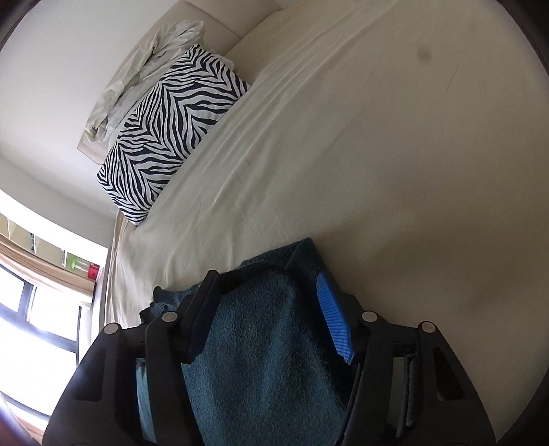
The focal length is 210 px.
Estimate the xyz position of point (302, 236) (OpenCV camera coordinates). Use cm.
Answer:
(2.5, 1.3, 16.0)

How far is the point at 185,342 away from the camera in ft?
0.213

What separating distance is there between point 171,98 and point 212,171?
316 millimetres

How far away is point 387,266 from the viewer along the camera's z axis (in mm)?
109

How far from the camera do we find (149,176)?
20.47 inches

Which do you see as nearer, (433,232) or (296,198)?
(433,232)

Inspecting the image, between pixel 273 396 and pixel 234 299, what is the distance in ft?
0.292

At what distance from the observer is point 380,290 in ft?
0.350

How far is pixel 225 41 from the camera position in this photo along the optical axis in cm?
100.7

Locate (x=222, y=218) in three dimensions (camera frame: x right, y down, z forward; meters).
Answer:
(-0.056, -0.002, 0.248)

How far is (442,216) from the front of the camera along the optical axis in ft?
0.308

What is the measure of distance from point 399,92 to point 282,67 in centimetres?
27.6

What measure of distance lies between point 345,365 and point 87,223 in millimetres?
2370

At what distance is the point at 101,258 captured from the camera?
5.335ft

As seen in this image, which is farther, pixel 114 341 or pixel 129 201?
pixel 129 201

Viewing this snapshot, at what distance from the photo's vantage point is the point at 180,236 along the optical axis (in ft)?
1.039

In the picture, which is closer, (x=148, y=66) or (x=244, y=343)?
(x=244, y=343)

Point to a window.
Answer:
(37, 308)
